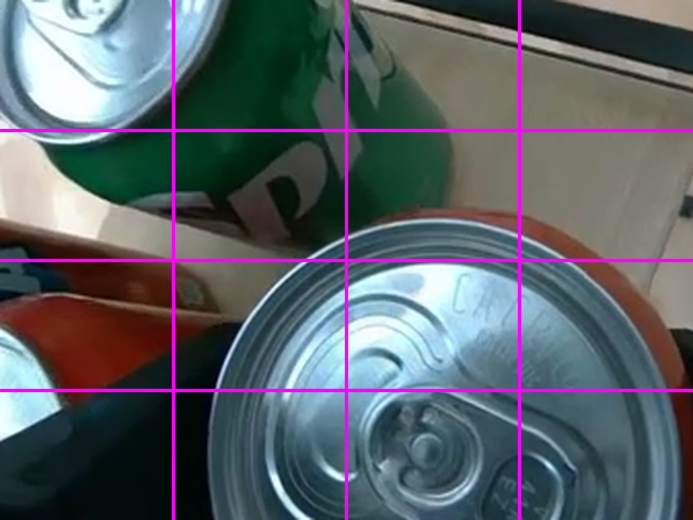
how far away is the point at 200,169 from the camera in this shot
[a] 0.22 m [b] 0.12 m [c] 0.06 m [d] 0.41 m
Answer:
b
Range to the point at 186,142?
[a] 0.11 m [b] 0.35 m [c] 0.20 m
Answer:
a
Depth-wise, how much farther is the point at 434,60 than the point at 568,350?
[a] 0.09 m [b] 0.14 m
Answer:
b
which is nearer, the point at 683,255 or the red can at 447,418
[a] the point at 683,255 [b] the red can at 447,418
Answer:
b
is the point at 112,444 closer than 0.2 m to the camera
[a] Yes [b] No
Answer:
a
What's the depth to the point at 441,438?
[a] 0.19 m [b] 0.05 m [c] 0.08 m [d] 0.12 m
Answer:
c
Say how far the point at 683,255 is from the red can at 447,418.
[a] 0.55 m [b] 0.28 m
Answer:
b
